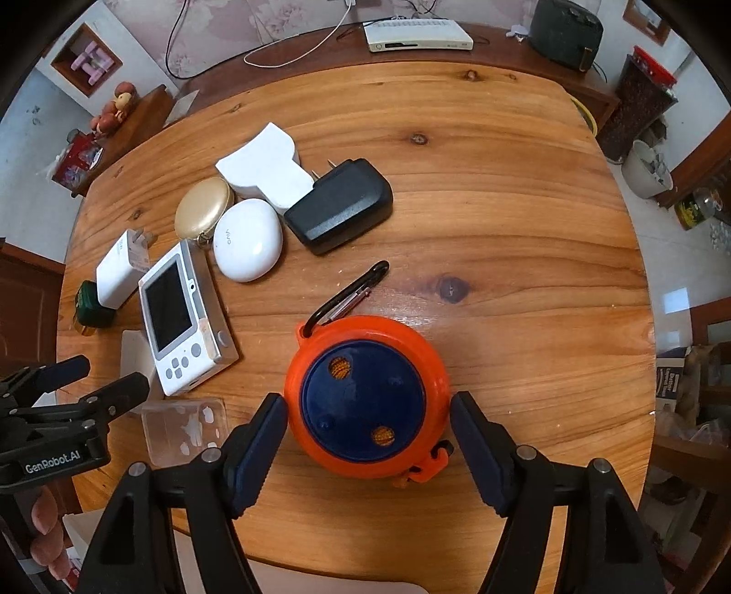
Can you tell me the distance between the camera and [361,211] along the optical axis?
14.0cm

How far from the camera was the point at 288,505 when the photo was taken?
0.14 metres

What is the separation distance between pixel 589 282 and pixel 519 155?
102mm

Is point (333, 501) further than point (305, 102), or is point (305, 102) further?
point (305, 102)

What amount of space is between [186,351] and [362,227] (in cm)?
12.4

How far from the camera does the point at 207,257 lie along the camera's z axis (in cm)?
17.2

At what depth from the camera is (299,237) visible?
0.14 m

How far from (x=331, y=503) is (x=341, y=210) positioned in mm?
165

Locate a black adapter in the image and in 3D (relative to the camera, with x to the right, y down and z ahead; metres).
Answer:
(340, 205), at (-0.016, -0.062, 0.140)

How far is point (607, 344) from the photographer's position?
134mm

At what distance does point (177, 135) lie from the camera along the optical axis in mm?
206

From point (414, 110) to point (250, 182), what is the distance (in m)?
0.13

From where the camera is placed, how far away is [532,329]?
14.2cm

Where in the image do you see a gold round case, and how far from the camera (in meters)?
(200, 214), 0.161 meters

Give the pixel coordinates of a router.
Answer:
(421, 36)

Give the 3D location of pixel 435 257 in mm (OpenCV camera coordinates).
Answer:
(37, -37, 154)

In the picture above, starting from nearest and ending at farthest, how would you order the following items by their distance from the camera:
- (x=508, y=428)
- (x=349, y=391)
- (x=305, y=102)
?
(x=349, y=391) → (x=508, y=428) → (x=305, y=102)

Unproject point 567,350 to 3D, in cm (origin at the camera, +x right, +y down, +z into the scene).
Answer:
(11.7, 1.6, 13.7)

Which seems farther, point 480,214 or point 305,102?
point 305,102

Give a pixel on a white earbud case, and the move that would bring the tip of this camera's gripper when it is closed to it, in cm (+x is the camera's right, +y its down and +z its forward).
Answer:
(246, 240), offset (-7.2, -8.3, 1.7)

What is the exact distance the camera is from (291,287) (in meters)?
0.16
